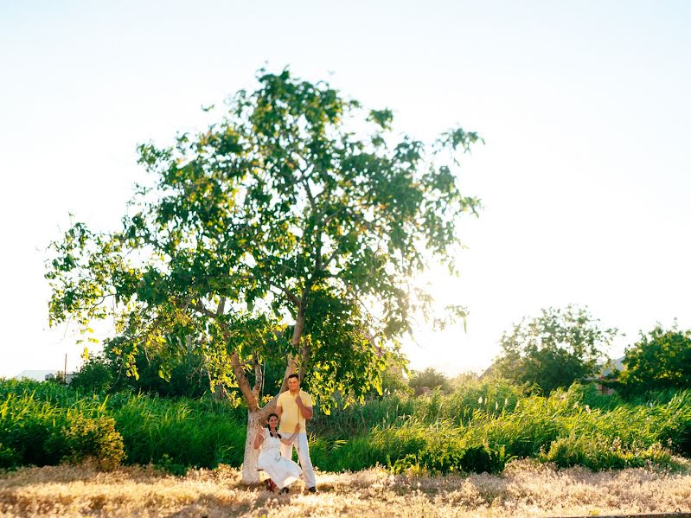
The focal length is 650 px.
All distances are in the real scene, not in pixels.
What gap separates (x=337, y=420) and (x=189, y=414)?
5.86 metres

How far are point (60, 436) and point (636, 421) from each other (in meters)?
15.3

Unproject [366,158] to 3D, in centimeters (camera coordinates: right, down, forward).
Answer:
(36, -174, 1129)

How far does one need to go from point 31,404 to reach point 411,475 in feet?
28.5

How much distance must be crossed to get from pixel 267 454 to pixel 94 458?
3.47 m

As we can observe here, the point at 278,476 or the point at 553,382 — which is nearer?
the point at 278,476

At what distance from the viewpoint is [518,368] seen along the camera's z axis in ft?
128

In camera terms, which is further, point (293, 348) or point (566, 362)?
point (566, 362)

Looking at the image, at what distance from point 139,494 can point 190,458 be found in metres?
6.27

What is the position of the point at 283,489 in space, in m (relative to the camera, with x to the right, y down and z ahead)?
(-1.13, 4.17, 11.83)

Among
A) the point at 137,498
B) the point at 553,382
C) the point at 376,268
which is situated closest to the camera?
the point at 137,498

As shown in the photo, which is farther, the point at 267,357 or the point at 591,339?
the point at 591,339

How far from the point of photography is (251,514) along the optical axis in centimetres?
913

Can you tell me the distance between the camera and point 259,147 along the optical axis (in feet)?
39.8

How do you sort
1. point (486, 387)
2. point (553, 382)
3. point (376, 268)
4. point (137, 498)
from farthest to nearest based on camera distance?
point (553, 382), point (486, 387), point (376, 268), point (137, 498)

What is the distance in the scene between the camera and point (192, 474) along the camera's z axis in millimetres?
13612

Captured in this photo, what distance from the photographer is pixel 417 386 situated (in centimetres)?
3364

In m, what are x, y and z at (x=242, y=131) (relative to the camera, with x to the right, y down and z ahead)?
(-1.95, -2.42, 12.33)

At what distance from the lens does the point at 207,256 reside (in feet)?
38.9

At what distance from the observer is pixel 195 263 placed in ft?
37.5

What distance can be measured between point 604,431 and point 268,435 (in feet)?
31.0

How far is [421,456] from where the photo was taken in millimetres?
15416

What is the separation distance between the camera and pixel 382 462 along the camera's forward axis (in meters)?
16.8
